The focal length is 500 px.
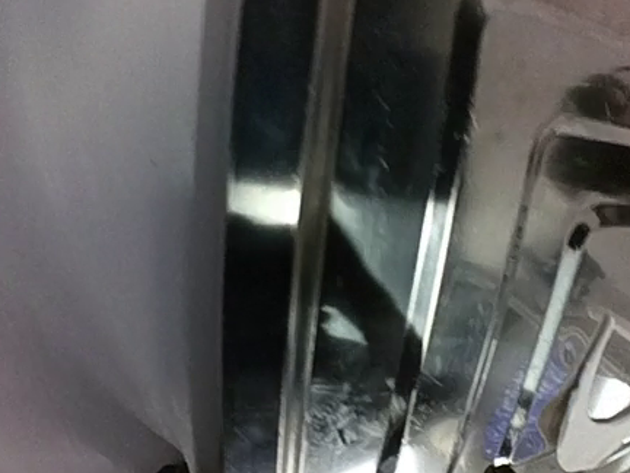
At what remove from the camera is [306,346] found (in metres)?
0.092

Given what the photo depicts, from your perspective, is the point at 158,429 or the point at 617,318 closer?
the point at 158,429

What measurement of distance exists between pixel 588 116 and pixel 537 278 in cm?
4.0

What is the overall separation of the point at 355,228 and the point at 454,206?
0.071 feet

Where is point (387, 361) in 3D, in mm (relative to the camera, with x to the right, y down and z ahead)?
(15, 26, 102)

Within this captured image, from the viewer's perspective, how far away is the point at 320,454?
104 mm

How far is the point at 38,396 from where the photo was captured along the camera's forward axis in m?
0.079

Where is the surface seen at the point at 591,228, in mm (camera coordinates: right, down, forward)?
(70, -2, 112)

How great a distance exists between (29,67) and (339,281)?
0.063 m

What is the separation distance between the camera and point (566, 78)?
0.095 m

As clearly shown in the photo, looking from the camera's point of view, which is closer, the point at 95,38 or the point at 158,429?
the point at 95,38

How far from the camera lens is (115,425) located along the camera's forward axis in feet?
0.283

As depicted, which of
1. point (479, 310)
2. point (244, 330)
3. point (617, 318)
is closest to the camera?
point (244, 330)

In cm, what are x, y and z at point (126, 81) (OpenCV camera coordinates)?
(-2.8, -2.3, 6.8)

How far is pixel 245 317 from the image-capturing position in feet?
0.276

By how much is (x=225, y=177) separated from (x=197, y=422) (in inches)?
1.93

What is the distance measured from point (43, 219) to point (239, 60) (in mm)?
39

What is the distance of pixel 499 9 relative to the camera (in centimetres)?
8.4

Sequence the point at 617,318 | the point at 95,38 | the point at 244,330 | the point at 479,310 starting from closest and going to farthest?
the point at 95,38
the point at 244,330
the point at 479,310
the point at 617,318

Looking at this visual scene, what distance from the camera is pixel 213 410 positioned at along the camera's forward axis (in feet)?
0.303

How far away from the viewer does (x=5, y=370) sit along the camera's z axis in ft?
0.246

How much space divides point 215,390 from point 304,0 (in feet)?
0.231
